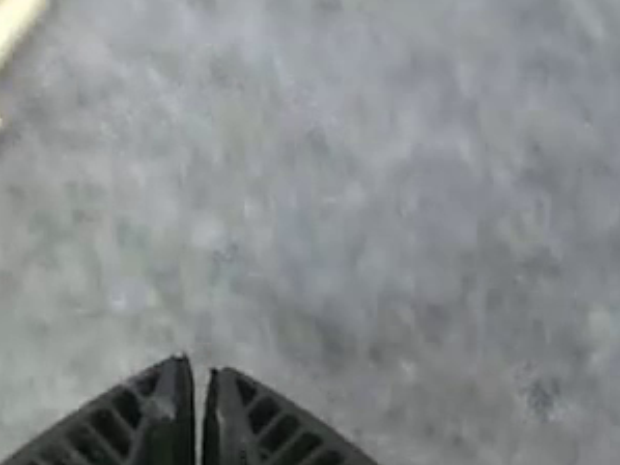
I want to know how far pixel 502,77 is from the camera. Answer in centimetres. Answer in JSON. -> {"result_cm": 18.3}
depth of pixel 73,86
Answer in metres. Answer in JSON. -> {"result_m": 0.172}
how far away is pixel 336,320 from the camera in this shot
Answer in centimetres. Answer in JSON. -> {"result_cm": 16.8}
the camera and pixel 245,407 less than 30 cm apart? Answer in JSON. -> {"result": true}
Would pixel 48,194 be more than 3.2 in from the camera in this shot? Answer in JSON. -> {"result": true}
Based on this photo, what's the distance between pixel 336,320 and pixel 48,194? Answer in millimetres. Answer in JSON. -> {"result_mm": 57}
